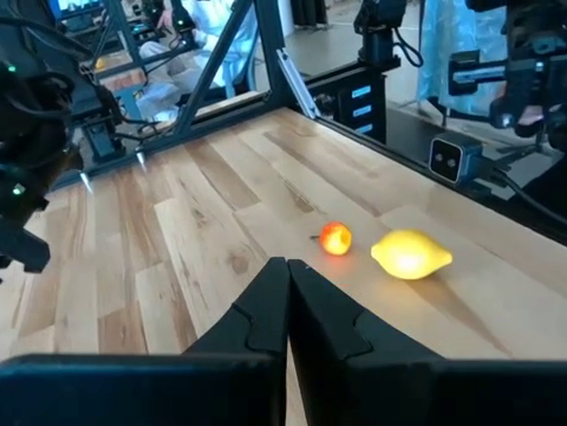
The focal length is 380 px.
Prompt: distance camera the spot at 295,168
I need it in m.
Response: 0.565 m

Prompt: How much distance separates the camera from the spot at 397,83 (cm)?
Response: 321.6 cm

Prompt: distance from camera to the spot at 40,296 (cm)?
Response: 41.8 cm

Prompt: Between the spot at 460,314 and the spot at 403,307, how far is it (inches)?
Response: 1.6 in

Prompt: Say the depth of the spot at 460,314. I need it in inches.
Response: 12.2 in

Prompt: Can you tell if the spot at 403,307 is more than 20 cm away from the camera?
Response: yes

